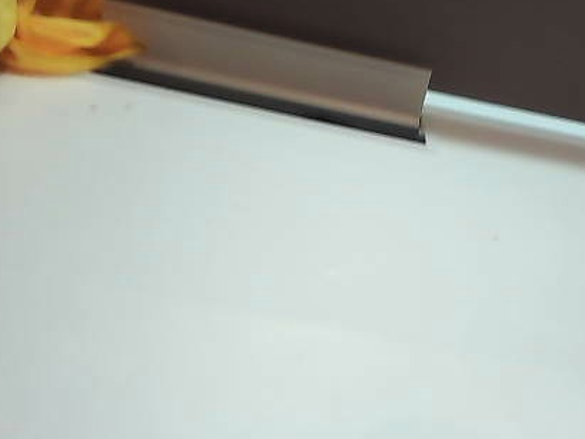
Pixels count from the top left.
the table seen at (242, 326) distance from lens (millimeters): 366
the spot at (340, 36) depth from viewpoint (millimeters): 745
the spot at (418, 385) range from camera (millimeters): 343
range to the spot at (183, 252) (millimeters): 422
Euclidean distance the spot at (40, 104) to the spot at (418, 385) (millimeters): 428
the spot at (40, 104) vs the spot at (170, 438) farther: spot at (40, 104)
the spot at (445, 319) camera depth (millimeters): 401
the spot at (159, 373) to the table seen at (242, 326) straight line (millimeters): 58
